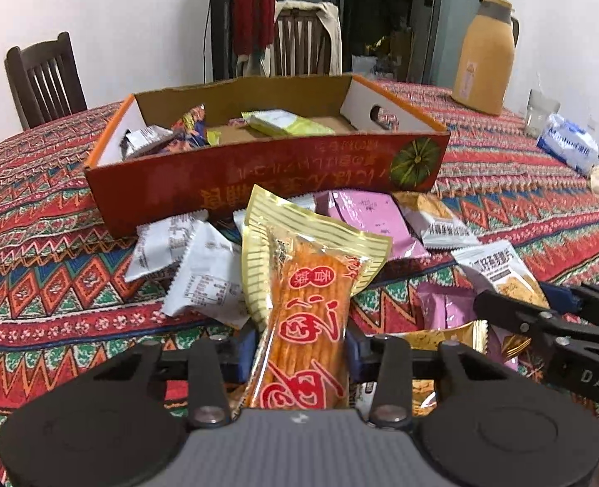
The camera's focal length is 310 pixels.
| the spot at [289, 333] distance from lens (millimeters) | 133 |
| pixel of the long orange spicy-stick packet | [306, 303] |
